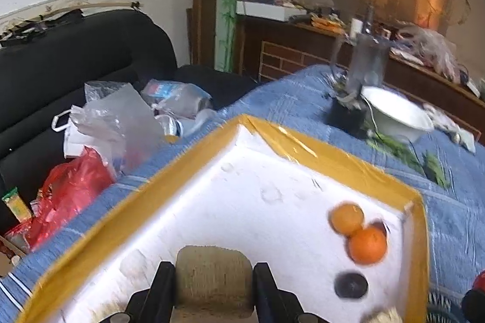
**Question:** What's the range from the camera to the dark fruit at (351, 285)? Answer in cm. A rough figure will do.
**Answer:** 18 cm

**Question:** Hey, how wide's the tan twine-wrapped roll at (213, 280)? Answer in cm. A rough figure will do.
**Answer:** 3 cm

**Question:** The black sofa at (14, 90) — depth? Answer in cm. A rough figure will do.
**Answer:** 58 cm

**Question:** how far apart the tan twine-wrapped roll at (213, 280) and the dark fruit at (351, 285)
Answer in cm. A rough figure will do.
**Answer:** 13 cm

